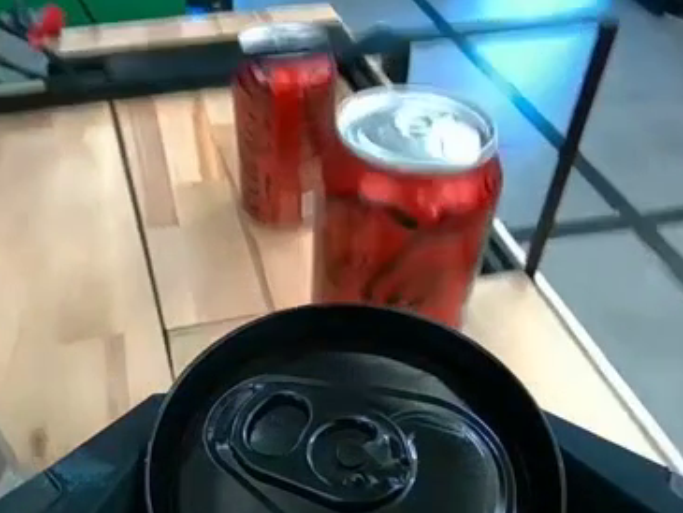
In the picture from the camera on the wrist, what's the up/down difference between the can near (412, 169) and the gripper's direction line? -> 34 millimetres up
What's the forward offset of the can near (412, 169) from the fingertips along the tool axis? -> approximately 101 millimetres
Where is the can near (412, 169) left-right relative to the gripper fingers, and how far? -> 27 millimetres to the right
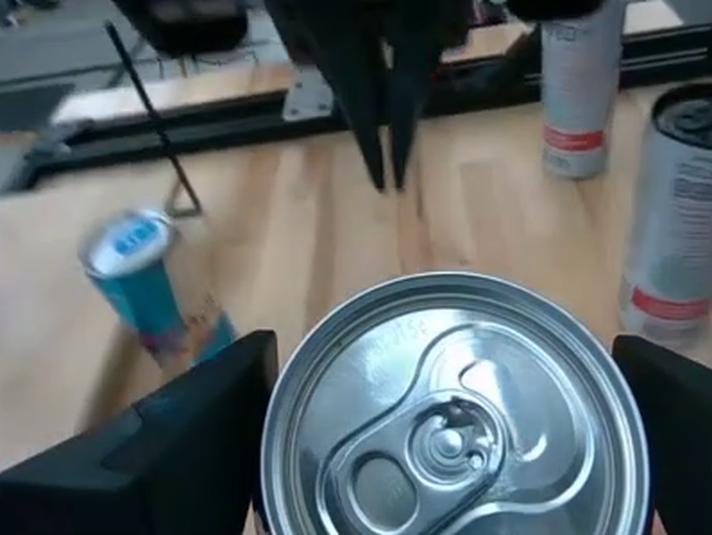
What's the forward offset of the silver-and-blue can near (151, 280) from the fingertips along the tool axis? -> approximately 186 millimetres
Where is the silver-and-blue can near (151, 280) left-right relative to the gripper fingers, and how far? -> 139 millimetres to the left
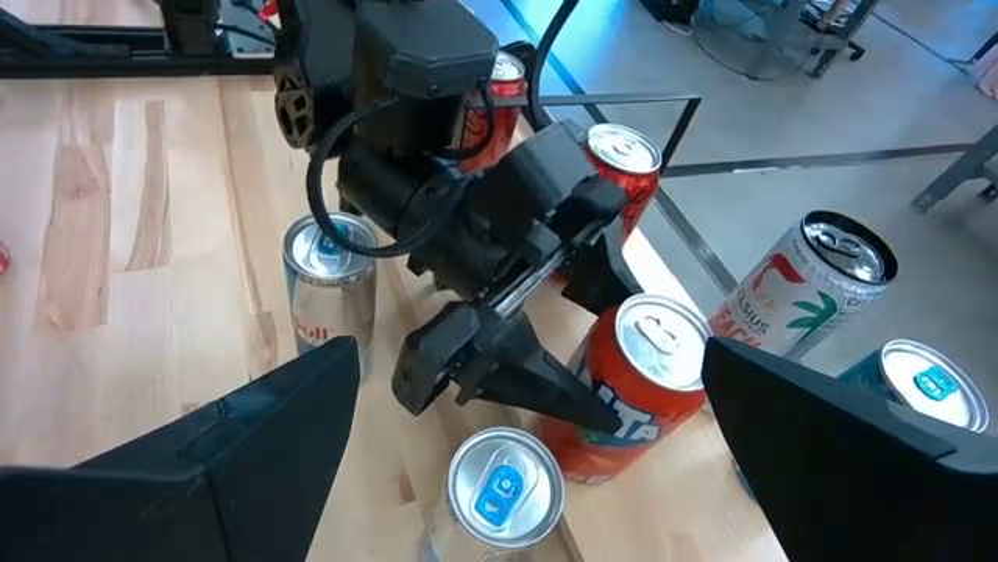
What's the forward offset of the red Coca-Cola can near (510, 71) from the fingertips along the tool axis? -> approximately 420 millimetres
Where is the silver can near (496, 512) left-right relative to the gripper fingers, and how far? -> 10 millimetres to the left
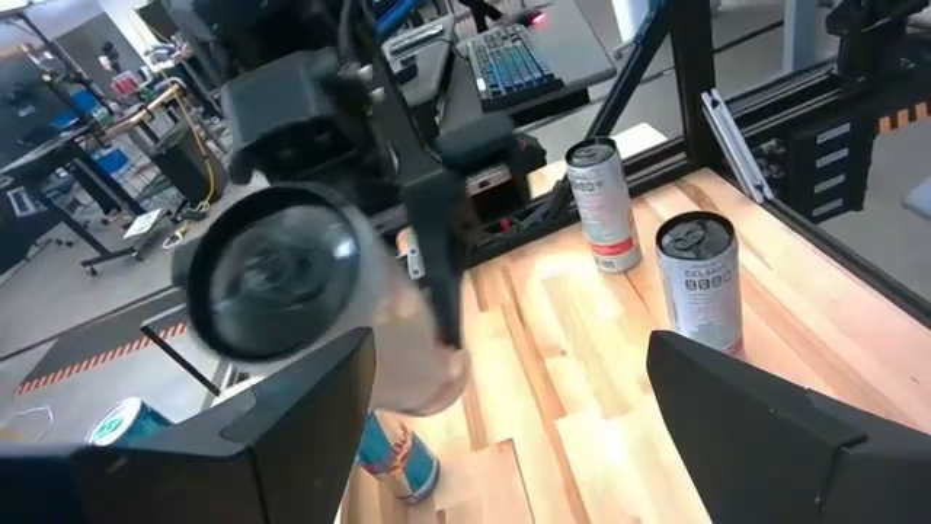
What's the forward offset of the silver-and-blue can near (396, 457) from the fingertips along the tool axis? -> approximately 225 millimetres
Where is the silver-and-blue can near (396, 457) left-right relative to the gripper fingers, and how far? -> 74 millimetres to the left
